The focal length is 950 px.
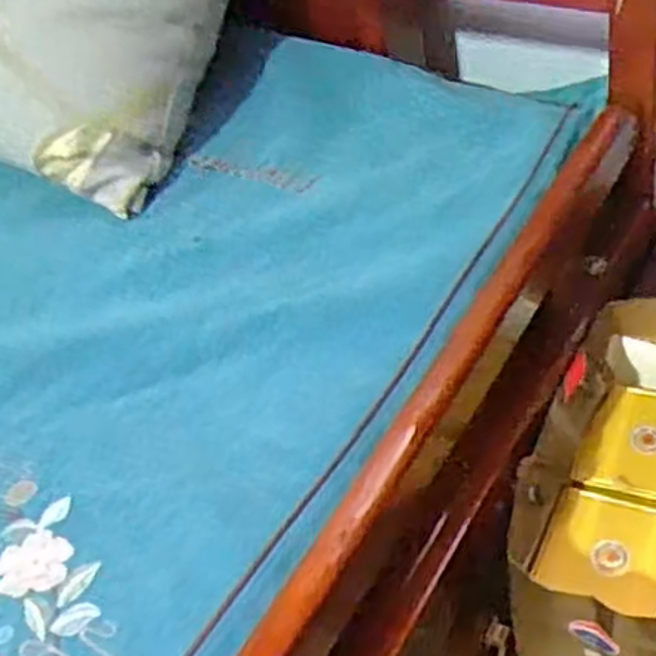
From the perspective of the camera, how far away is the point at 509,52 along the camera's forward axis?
3.092 feet

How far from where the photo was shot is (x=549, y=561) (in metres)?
0.664

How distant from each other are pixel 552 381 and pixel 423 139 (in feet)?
0.738

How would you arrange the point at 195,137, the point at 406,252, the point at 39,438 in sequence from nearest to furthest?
the point at 39,438
the point at 406,252
the point at 195,137

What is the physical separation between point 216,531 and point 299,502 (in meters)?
0.049

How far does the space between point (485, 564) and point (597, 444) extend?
5.18 inches

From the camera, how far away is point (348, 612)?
509 mm

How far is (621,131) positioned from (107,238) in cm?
39.8

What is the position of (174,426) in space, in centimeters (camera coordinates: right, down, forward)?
(-9.3, 6.1, 59.6)

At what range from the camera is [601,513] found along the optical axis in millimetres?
678

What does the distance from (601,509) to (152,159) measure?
0.441 metres

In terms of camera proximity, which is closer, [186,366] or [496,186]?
[186,366]

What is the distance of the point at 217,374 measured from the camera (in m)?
0.620

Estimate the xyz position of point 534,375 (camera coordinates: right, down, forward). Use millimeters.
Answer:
(147, 34, 657)

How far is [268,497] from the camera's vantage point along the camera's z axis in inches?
21.44

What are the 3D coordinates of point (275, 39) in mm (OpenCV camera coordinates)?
(-44, -261, 878)

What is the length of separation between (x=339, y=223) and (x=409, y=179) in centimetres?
7.1

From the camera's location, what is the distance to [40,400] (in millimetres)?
631

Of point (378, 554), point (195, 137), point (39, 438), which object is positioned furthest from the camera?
point (195, 137)

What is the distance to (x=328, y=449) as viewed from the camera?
55.8 cm

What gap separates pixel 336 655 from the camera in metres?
0.510

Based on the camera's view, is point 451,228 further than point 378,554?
Yes

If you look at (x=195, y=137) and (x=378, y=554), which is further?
(x=195, y=137)
